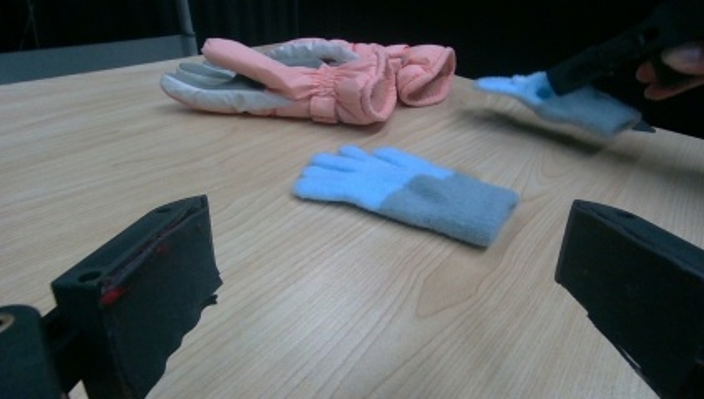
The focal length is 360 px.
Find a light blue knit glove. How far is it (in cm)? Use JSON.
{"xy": [384, 180], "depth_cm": 23.1}
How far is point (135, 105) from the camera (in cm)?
34.4
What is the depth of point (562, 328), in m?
0.16
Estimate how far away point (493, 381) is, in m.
0.14
